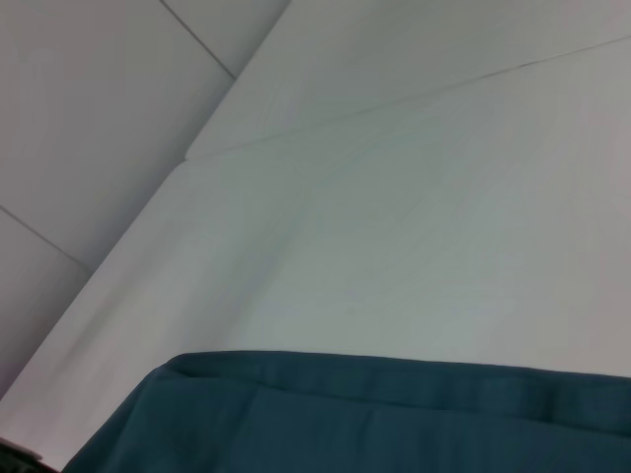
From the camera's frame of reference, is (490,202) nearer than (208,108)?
Yes

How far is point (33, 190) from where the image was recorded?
84.3cm

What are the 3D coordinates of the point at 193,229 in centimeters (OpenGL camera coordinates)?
(-15.2, 1.2, -71.5)

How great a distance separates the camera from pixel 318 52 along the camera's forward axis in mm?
819

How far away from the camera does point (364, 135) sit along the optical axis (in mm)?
577

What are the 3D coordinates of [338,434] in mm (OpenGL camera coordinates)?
(10, -108, -332)

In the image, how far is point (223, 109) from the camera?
3.135 ft

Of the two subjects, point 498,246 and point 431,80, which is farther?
point 431,80

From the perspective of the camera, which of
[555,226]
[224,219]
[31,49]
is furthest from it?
[31,49]

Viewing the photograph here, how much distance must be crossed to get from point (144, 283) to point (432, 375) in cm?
47.6

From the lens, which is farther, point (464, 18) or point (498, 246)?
point (464, 18)

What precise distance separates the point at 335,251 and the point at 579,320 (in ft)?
0.718

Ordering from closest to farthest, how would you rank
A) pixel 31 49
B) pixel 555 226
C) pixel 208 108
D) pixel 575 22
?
pixel 555 226 → pixel 575 22 → pixel 31 49 → pixel 208 108

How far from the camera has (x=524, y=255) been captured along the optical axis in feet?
1.136

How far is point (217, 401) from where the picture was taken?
1.366ft

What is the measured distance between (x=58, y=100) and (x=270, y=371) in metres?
0.628

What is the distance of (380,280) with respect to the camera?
1.376 feet

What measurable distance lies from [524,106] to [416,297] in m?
0.168

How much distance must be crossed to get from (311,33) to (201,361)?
592 mm

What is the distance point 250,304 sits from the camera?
0.516 m

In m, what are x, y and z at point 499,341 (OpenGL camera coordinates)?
(0.095, -0.055, -0.320)

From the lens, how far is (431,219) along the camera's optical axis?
1.395ft
